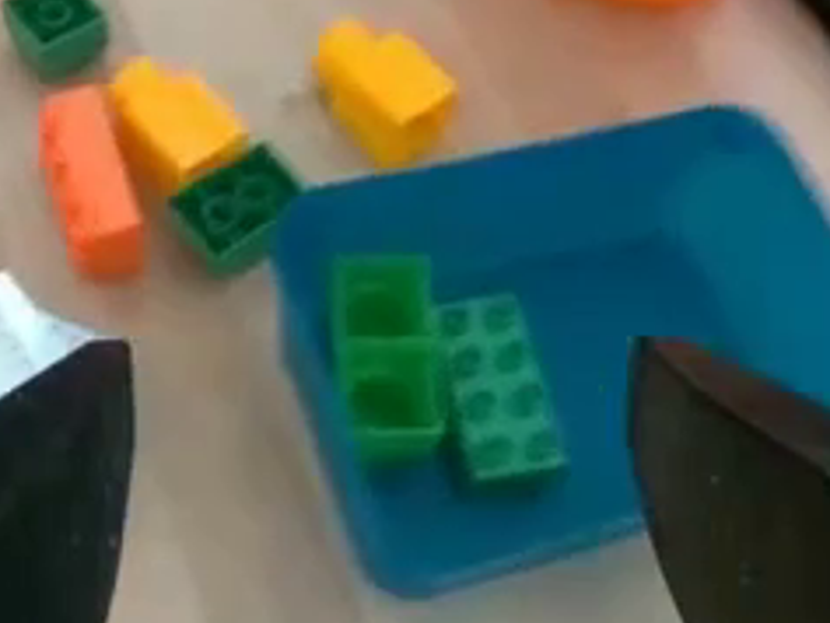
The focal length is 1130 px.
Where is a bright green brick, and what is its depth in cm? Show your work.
Position in the image: (229, 211)
Endpoints: (191, 244), (293, 176)
Apparent size = sqrt((293 - 191)^2 + (244 - 176)^2) = 123 px
Actual size ≈ 4.6 cm
Depth = focal length * actual size / apparent size = 1130 * 4.6 / 123 = 42.3 cm
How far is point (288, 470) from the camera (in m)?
0.378
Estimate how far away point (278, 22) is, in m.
0.488
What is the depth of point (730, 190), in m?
0.412
